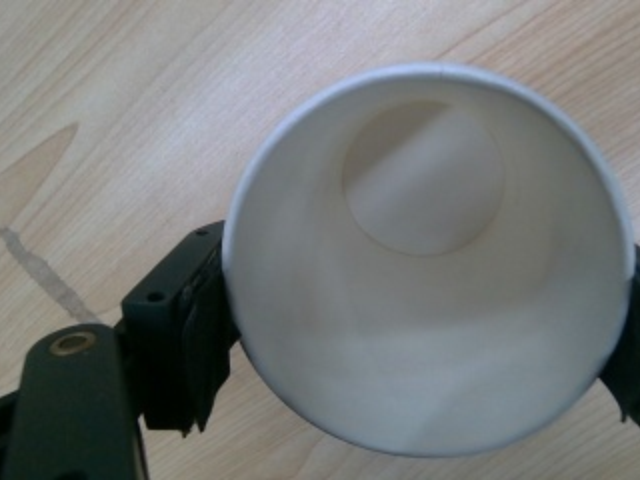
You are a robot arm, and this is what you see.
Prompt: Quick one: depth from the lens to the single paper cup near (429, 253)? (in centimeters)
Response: 15.3 cm.

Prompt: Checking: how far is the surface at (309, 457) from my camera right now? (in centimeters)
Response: 18.3 cm.

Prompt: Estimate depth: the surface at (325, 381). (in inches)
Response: 3.7 in.

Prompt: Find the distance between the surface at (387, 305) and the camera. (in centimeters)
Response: 12.2 cm.

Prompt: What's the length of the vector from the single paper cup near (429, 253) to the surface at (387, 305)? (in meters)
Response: 0.039 m.

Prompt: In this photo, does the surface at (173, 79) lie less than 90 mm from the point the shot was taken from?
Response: No.

